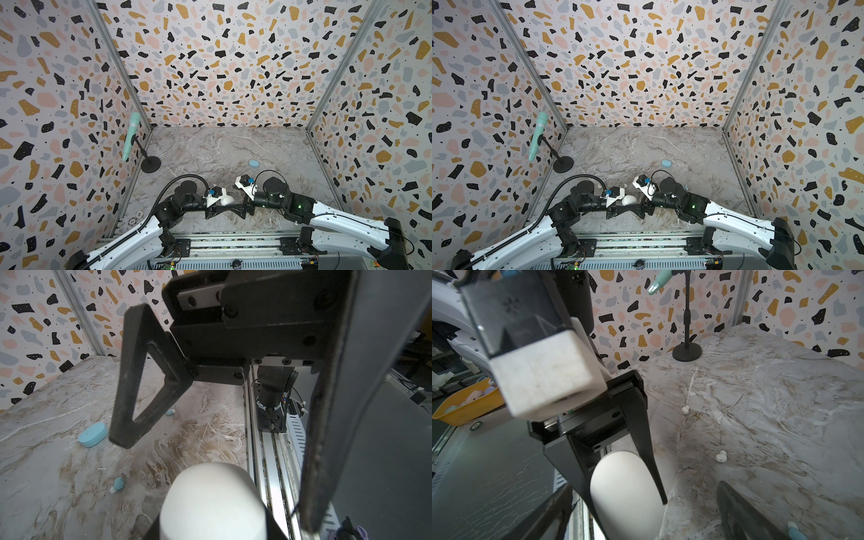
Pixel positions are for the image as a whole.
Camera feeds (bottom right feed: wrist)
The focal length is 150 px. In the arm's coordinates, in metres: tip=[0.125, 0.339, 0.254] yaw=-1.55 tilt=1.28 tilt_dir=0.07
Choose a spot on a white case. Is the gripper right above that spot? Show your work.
White case: at (623, 487)
Spot straight below the gripper: (646, 492)
Gap right in the picture ≈ -0.014 m
Gap up in the picture ≈ 0.002 m
Picture right, in the arm's axes = (cos(yaw), sin(yaw)) = (cos(-1.55), sin(-1.55)) = (0.021, -1.000)
Picture up, in the arm's axes = (-sin(yaw), cos(yaw)) = (1.000, 0.021)
Move = gap right × picture right + gap up × picture up = -0.014 × (0.021, -1.000) + 0.002 × (1.000, 0.021) = (0.002, 0.014) m
Target = tip + move = (0.125, 0.339) + (0.002, 0.014) = (0.127, 0.353) m
Length of the move = √(0.002² + 0.014²) = 0.014 m
Lined up (within 0.02 m)? 0.014 < 0.02, so yes
